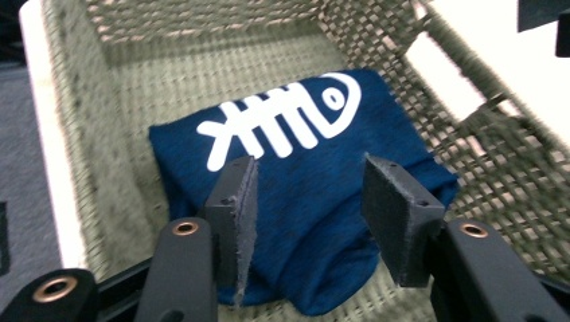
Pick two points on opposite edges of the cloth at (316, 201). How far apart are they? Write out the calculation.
Physical span ≈ 15.8 cm
Endpoints: (240, 100), (371, 273)
Span in the image = √((371 - 240)² + (273 - 100)²) = 217 px
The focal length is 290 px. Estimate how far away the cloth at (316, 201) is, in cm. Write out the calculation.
Depth = focal length · physical span / span in the image = 290 · 15.8 / 217 = 21.1 cm
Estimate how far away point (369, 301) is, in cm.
22.8
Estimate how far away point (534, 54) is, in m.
0.447
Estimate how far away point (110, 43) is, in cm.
30.3
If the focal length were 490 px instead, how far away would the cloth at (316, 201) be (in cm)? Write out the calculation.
Depth = focal length · physical span / span in the image = 490 · 15.8 / 217 = 35.7 cm
